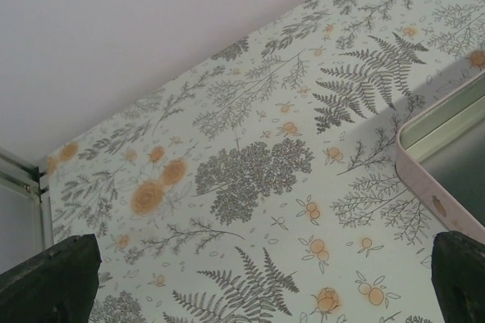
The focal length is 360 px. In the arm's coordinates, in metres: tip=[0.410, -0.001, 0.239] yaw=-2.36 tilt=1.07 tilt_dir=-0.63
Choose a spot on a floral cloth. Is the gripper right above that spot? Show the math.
Floral cloth: at (232, 187)
Where the gripper would land: below the picture
Offset right in the picture ~ -0.100 m
Offset up in the picture ~ 0.135 m
Picture right, in the arm's axes = (cos(yaw), sin(yaw)) = (cos(-2.36), sin(-2.36)) = (-0.710, -0.704)
Picture up, in the arm's axes = (-sin(yaw), cos(yaw)) = (0.704, -0.710)
Move = offset right * picture right + offset up * picture up = -0.100 * (-0.710, -0.704) + 0.135 * (0.704, -0.710) = (0.166, -0.025) m
Goal = tip + move = (0.410, -0.001) + (0.166, -0.025) = (0.576, -0.026) m
Distance to move = sqrt(0.166**2 + (-0.025)**2) = 0.168 m
Lined up (within 0.02 m)? 0.168 >= 0.02, so no
